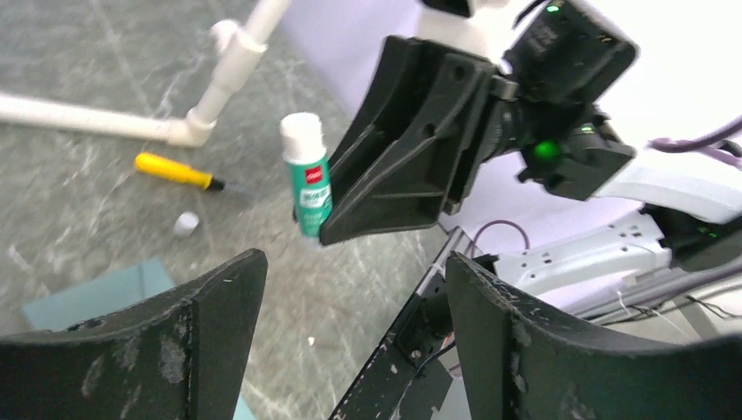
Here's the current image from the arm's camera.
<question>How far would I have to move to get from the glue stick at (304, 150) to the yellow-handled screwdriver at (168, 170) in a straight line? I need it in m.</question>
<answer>About 0.337 metres apart.</answer>
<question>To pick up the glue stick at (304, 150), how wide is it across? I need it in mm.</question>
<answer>It's about 18 millimetres across.</answer>
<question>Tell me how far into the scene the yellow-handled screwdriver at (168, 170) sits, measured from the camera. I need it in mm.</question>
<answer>The depth is 434 millimetres.</answer>
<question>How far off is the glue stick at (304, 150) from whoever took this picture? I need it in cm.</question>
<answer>16.8 centimetres, roughly.</answer>
